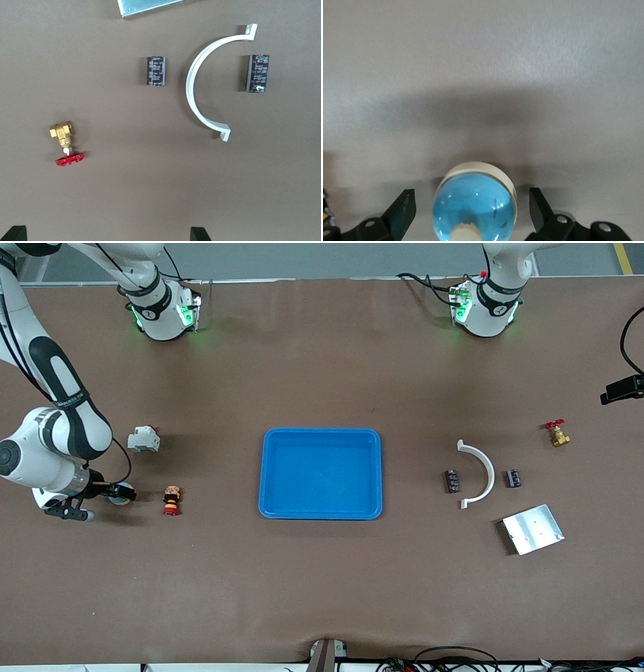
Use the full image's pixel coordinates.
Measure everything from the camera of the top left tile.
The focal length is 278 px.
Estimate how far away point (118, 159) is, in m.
0.53
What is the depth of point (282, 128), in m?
0.52
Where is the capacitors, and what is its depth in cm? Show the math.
Pixel: (156, 71)
Edge pixels: (156, 56), (156, 85)
Apparent size = 85 - 56 = 29 px
Physical size ~ 4.7 cm
Distance = focal length * physical size / apparent size = 278 * 4.7 / 29 = 45.1 cm
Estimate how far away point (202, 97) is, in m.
0.50
